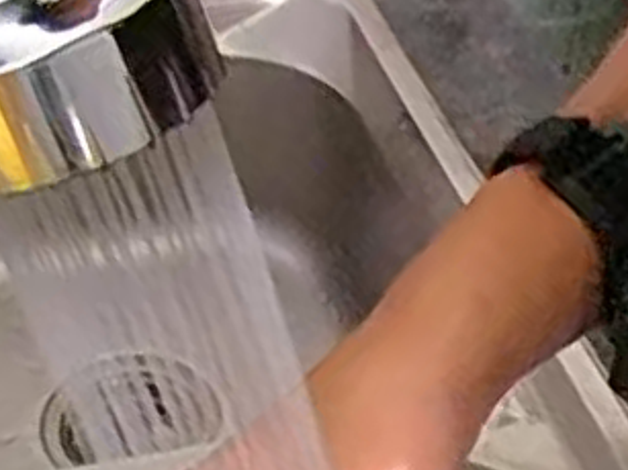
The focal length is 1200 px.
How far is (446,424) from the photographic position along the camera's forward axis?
0.36 meters

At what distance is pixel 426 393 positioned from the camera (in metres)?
0.36

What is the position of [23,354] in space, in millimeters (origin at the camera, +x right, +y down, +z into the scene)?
(-190, 78, 772)

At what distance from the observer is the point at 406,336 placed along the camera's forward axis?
369 mm

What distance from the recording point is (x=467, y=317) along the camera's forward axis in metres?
0.37

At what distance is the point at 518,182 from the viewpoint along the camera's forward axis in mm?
394

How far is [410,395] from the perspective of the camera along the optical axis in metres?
0.36

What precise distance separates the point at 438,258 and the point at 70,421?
41.6 cm

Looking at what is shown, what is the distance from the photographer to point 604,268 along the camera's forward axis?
39.2cm

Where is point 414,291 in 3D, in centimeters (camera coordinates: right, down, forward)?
(3.1, 1.8, 37.6)

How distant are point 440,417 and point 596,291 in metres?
0.07

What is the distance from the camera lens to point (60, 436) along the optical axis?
72.8 cm

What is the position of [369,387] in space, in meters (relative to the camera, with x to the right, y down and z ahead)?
(0.016, 0.046, 0.363)

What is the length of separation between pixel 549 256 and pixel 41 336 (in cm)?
47.7

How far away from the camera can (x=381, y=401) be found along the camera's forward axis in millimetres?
363
